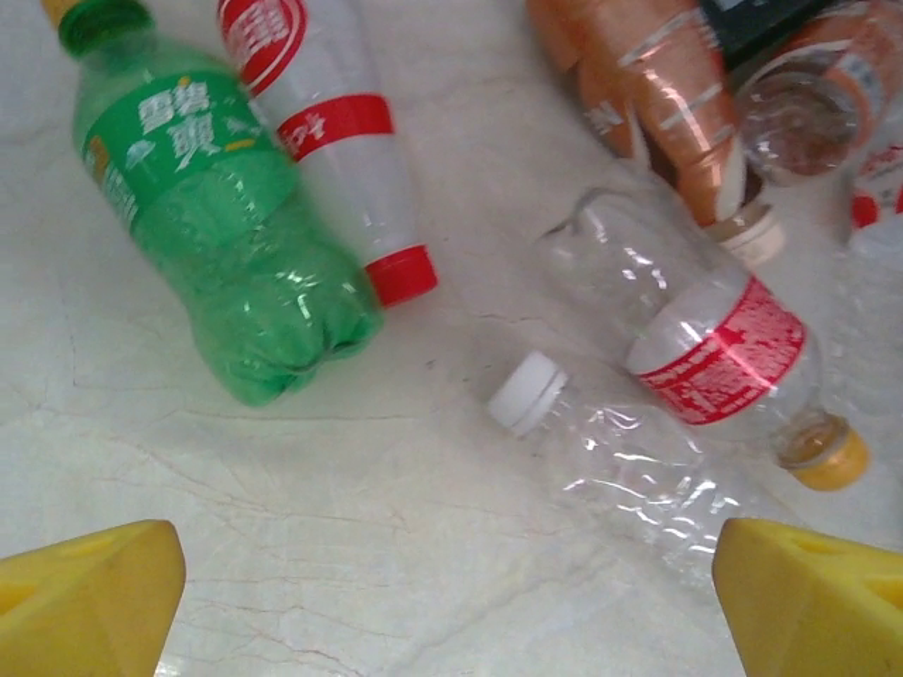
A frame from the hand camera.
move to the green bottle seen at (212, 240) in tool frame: Left: 7.0 centimetres; up: 2.6 centimetres; forward: 9.5 centimetres
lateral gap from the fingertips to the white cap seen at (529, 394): Right: 3.2 centimetres
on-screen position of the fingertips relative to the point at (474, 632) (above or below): Above
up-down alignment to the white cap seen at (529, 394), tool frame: Down: 3.6 centimetres
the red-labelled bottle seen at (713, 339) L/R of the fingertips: Right
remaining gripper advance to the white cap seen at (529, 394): 10.9 centimetres
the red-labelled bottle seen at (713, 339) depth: 19.9 centimetres
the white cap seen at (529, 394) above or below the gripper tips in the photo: Above
